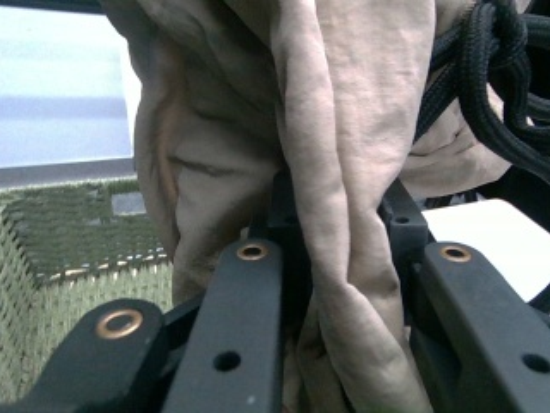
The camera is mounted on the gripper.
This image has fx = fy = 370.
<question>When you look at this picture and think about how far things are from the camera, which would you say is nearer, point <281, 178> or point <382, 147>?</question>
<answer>Going with point <382, 147>.</answer>
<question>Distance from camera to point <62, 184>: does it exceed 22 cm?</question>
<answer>yes</answer>
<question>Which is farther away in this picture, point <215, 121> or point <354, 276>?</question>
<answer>I'd go with point <215, 121>.</answer>
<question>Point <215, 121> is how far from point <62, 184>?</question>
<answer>I get 30.8 cm.</answer>
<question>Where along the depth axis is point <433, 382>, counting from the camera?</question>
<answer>Point <433, 382> sits about 6.5 cm away.</answer>
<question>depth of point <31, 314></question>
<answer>37.2 cm.</answer>
